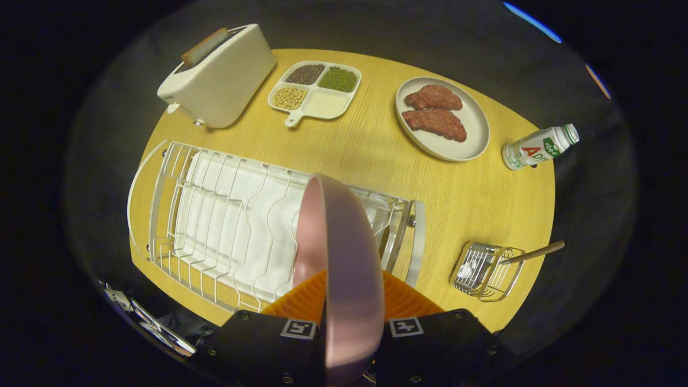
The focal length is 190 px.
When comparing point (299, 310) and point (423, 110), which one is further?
point (423, 110)

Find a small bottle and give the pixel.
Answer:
(537, 147)

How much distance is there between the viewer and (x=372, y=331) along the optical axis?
0.198ft

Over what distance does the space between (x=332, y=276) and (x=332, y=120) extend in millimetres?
301

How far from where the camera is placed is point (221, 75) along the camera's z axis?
199 millimetres

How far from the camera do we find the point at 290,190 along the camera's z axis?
0.284m

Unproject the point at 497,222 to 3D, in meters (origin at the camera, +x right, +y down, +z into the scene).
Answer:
(0.292, 0.062, 0.281)

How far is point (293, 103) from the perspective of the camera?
305 mm

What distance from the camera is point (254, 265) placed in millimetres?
267

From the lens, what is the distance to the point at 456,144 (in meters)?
0.301

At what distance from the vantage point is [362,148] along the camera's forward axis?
304 mm

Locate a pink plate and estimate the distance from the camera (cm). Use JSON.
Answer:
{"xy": [345, 258], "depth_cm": 8.2}

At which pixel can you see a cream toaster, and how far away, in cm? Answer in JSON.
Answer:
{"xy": [220, 78], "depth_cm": 20.3}

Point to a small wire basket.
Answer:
(487, 270)

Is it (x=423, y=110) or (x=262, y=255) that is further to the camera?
(x=423, y=110)

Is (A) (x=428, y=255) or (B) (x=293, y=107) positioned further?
(B) (x=293, y=107)

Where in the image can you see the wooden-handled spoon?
[534, 252]

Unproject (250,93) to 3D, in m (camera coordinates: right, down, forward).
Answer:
(-0.186, -0.224, 0.301)

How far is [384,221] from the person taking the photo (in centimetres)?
27.0

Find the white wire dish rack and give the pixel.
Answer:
(223, 229)

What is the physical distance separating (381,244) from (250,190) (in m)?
0.223

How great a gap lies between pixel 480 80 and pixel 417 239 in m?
0.483

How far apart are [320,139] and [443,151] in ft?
0.688
